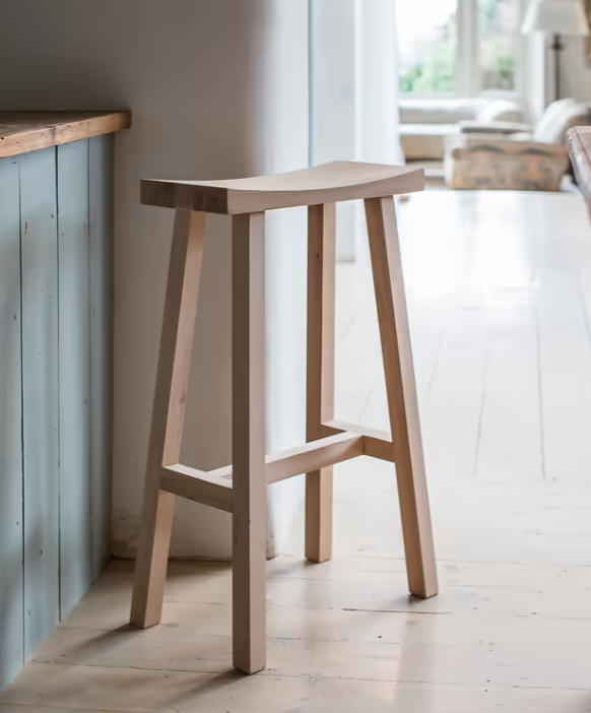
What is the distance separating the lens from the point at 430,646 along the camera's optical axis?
286cm

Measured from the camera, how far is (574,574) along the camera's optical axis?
3.31 m

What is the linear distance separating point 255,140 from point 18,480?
886 mm

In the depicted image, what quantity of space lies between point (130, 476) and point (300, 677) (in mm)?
841

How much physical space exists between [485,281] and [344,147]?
0.99 metres

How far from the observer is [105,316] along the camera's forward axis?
327cm

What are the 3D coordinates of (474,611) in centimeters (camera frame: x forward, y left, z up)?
(307, -33, -47)

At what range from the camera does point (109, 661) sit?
278 centimetres

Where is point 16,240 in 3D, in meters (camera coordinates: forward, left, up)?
(2.60, 0.43, 0.18)

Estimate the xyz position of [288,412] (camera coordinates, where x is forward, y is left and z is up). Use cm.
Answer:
(367, 1, -12)

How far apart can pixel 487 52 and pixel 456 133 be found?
318 centimetres

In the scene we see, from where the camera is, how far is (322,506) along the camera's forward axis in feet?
11.1

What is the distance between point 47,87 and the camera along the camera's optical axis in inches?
127

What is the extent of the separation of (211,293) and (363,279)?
493 centimetres

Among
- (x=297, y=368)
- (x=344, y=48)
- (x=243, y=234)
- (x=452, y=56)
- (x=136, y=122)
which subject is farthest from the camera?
(x=452, y=56)

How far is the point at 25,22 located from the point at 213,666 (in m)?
1.29

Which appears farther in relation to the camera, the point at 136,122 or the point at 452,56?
the point at 452,56

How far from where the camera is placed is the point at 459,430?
4.77 metres

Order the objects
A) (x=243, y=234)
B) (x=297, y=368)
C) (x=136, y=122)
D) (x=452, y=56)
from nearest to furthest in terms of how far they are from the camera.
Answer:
(x=243, y=234)
(x=136, y=122)
(x=297, y=368)
(x=452, y=56)

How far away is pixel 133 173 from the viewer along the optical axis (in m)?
3.25

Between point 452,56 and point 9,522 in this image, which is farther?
point 452,56

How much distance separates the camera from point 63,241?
291 centimetres

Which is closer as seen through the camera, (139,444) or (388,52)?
(139,444)
